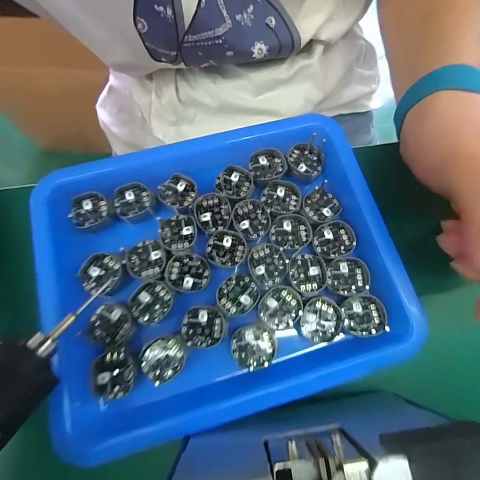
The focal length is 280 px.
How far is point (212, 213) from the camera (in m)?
0.190
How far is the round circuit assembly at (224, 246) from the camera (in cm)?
18.6
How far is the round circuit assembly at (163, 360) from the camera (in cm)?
16.6
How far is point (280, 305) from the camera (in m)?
0.174
